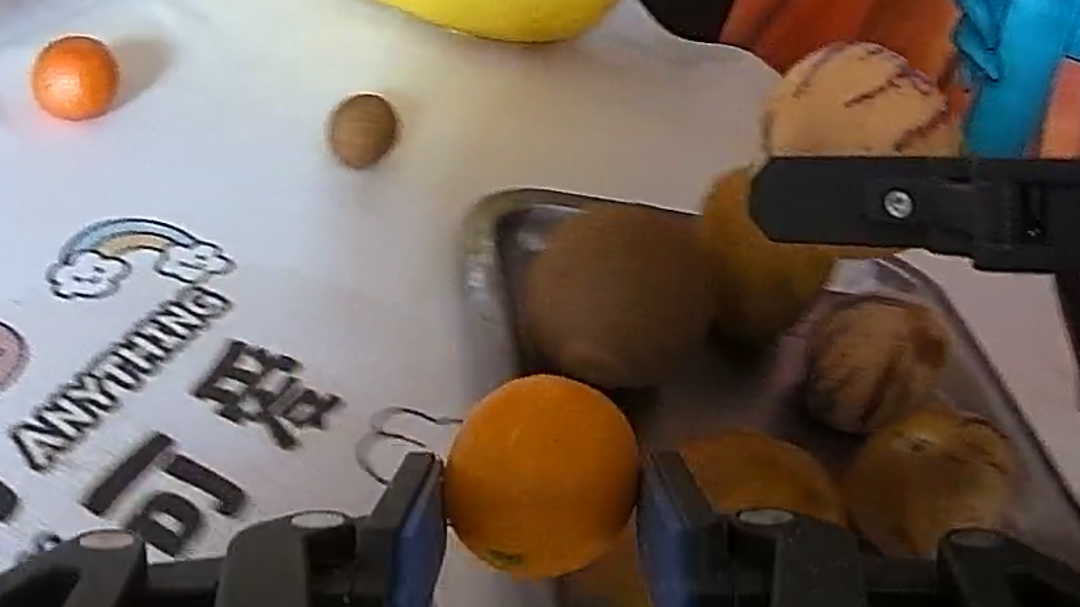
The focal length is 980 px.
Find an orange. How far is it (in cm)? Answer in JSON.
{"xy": [541, 479], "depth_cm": 13.9}
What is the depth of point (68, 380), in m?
0.231
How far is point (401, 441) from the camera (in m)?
0.256
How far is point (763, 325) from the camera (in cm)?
32.6
